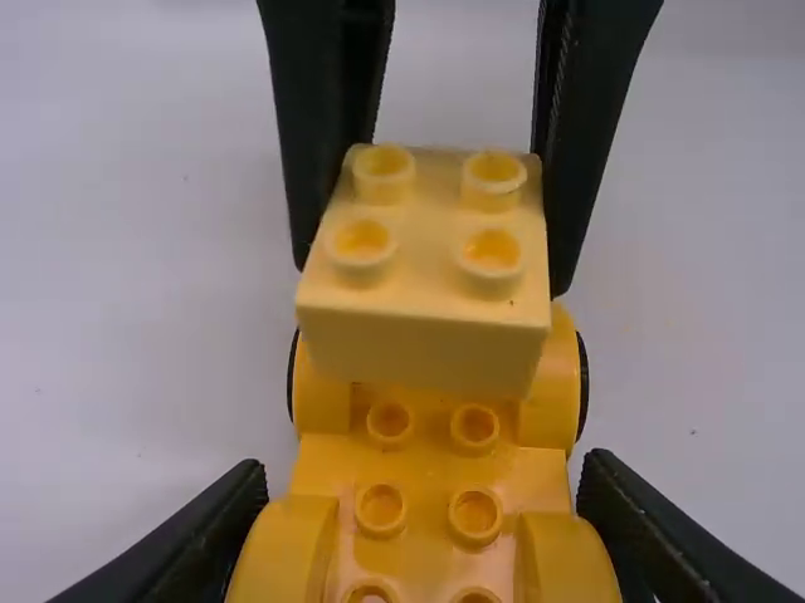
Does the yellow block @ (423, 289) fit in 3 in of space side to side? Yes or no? Yes
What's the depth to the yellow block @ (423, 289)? About 2.7 in
